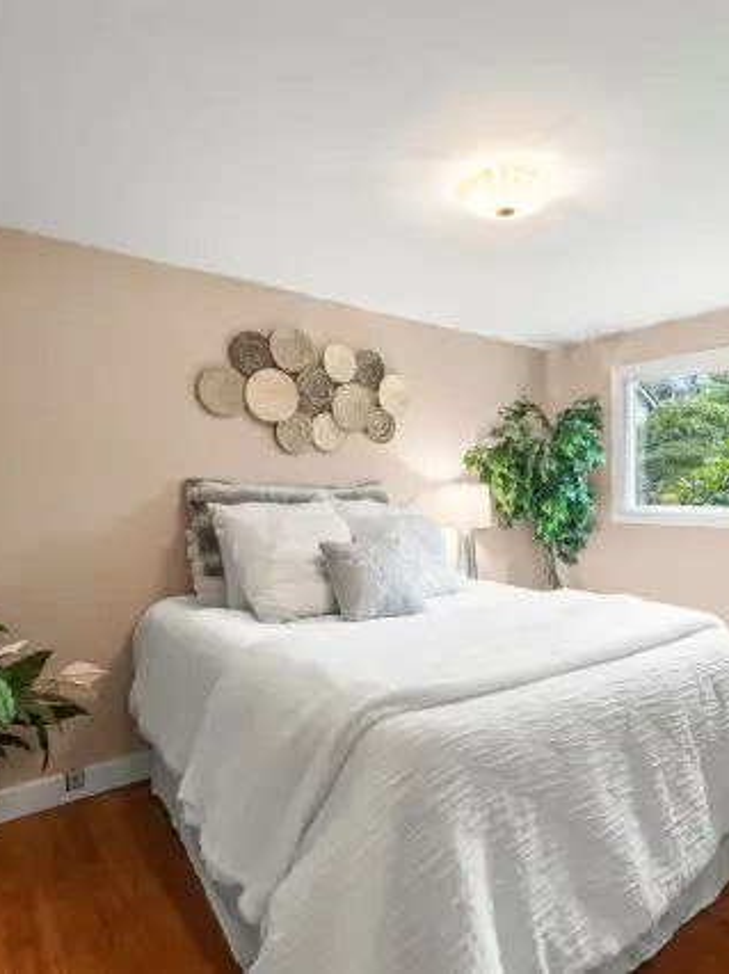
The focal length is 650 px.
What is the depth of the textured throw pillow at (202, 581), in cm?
260.4
